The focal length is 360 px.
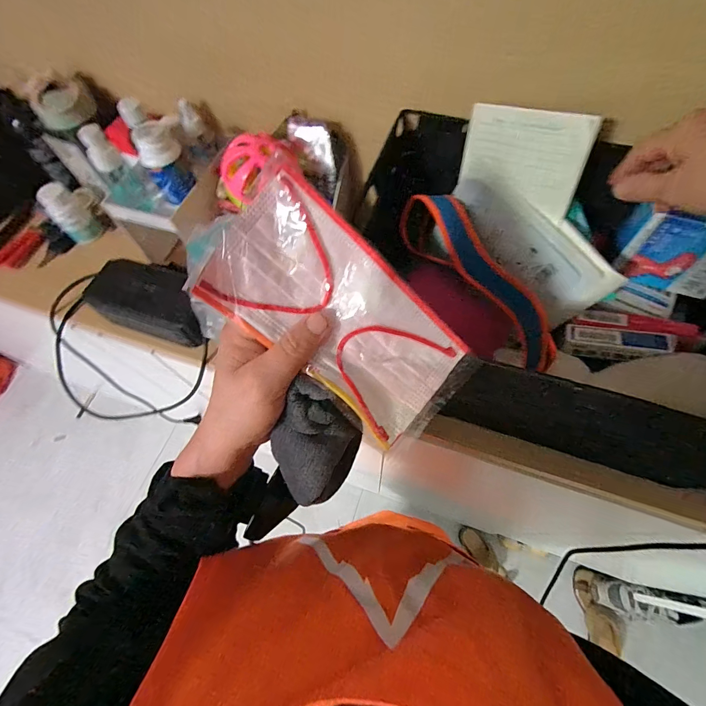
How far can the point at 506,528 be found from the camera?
3.773 feet

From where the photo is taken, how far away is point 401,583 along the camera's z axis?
255 mm

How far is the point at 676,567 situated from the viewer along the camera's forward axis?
3.112 feet

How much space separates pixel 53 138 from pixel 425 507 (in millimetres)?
1329

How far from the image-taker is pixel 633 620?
103.3cm

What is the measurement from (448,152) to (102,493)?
76.2 centimetres

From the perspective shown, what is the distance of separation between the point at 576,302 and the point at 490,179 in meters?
0.166

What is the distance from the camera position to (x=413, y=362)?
25.4 cm

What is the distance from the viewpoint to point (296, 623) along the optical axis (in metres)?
0.219

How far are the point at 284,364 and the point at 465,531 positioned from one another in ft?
4.025

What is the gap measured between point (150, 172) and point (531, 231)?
47.7cm

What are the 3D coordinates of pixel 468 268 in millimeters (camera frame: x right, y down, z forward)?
(135, -99, 423)

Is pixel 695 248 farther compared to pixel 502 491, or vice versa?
pixel 502 491

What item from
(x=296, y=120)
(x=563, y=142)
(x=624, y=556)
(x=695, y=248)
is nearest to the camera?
(x=563, y=142)

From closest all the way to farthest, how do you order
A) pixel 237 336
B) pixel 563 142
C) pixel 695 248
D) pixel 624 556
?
pixel 237 336 → pixel 563 142 → pixel 695 248 → pixel 624 556

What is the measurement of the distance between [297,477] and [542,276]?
13.52 inches

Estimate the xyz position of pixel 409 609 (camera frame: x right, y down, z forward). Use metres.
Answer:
(0.036, 0.166, 0.232)

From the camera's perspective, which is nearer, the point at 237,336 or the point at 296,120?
the point at 237,336

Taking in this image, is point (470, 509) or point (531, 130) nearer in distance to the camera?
point (531, 130)

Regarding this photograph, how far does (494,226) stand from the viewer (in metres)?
0.412

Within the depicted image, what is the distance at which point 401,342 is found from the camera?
25.0 cm

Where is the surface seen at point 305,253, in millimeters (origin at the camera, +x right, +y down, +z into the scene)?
(-30, -63, 226)

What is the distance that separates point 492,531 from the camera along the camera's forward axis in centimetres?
117.5
